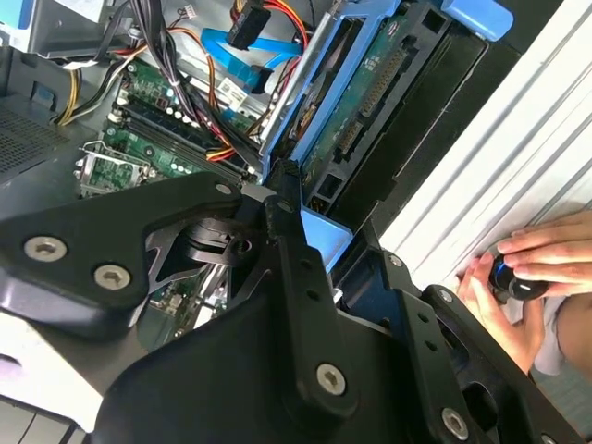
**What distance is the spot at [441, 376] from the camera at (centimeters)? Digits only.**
7.6

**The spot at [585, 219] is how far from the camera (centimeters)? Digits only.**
40.3

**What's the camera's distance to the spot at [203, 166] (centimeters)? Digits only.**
39.5

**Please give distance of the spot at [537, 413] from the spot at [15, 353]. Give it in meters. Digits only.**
0.107

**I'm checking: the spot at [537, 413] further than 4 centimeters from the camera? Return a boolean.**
true

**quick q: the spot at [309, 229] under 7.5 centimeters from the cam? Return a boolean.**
false

